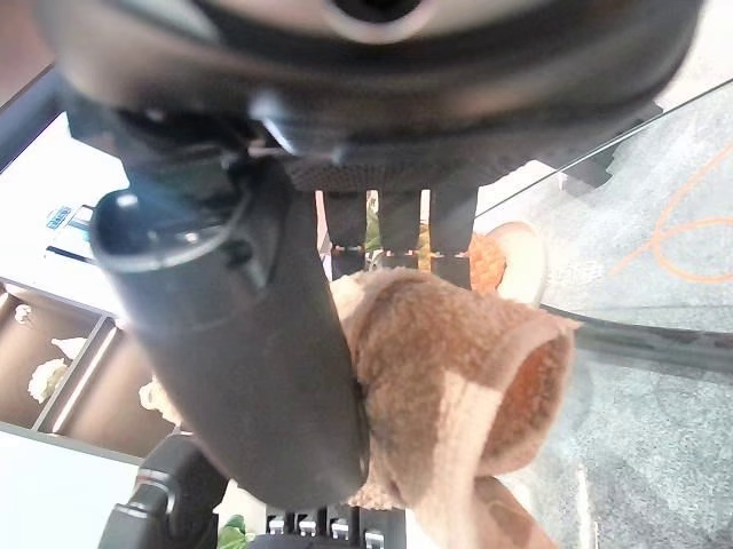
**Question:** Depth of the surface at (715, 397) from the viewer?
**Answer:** 17.0 inches

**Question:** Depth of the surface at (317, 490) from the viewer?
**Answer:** 3.3 inches

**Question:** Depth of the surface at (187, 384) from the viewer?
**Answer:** 2.6 inches

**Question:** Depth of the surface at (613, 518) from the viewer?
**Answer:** 19.2 inches

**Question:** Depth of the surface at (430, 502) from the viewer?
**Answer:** 3.0 inches

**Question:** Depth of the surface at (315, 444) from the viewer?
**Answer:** 3.1 inches

